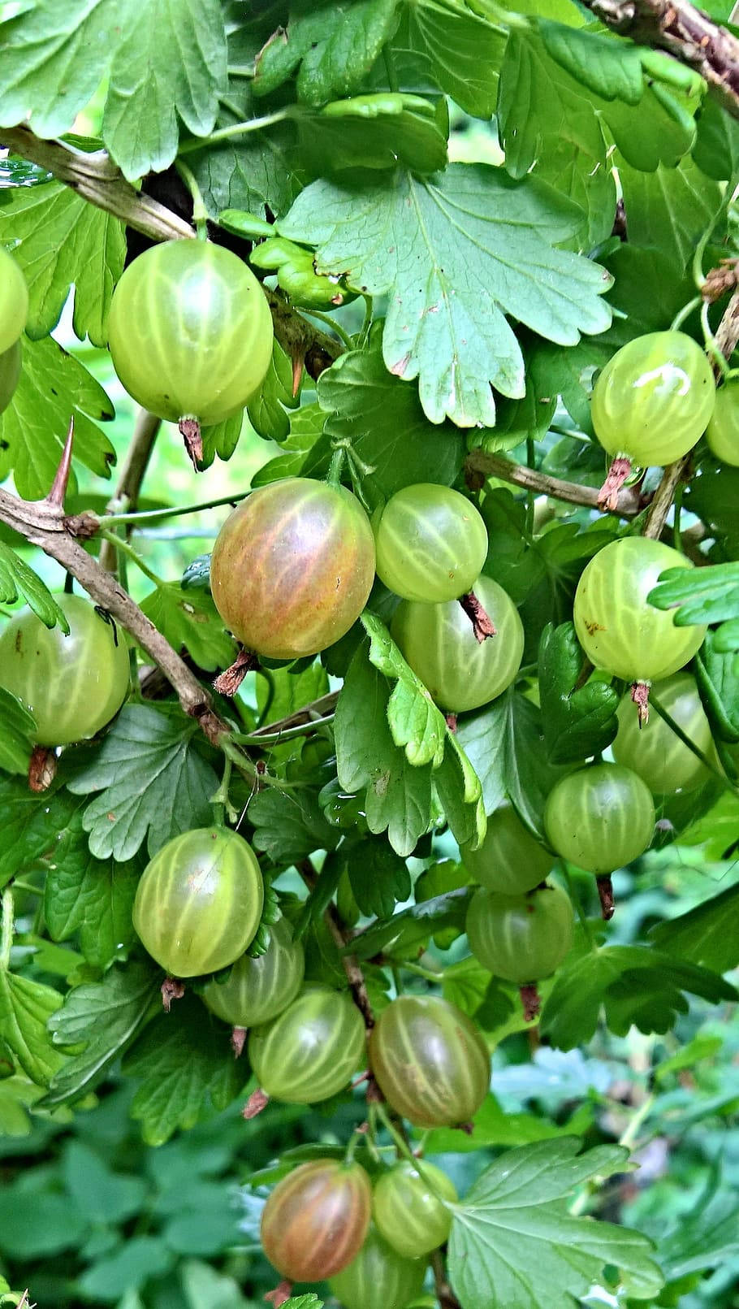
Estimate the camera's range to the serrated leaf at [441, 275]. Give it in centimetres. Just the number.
19
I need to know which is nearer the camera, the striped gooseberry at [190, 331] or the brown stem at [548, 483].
striped gooseberry
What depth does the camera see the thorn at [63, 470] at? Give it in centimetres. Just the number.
20
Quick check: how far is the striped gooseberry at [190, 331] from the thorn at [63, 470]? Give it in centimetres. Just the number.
3
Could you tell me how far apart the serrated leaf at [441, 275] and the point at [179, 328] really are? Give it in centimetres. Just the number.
3
